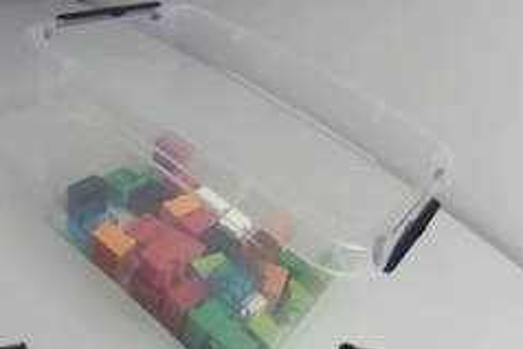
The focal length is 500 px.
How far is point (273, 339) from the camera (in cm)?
29.5
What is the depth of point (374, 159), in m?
0.36
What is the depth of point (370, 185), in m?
0.37
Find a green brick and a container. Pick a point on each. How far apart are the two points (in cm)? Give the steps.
Green brick: at (212, 312), depth ≈ 32.6 cm
Container: at (245, 181), depth ≈ 23.6 cm
Offset across the image ≈ 7.9 cm
Depth offset = 32.6 - 23.6 = 9.0 cm
Distance = √(offset across the image² + depth offset²) = √(7.9² + 9.0²) = 12.0 cm
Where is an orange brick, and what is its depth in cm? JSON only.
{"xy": [113, 244], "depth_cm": 37.7}
